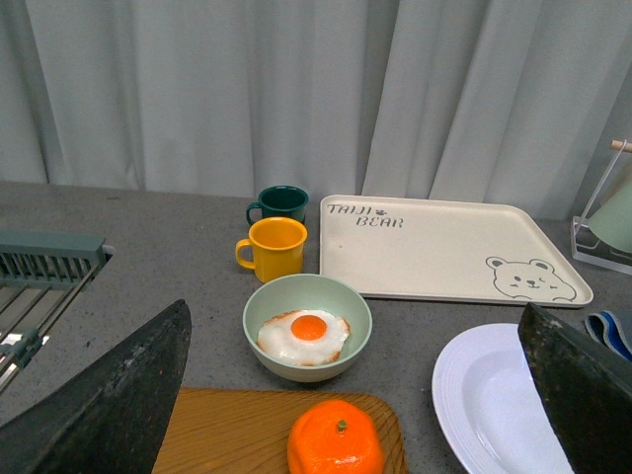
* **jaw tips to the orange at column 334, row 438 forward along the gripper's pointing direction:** 10.0 centimetres.
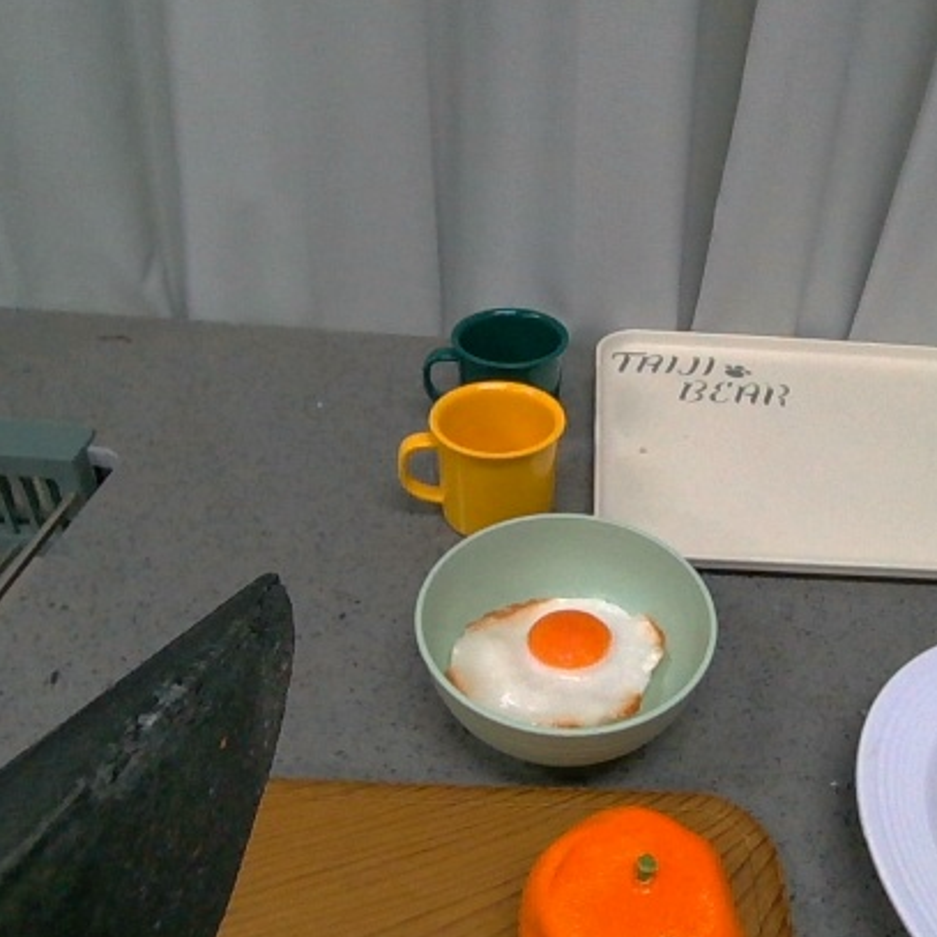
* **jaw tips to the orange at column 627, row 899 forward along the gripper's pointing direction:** 10.0 centimetres.
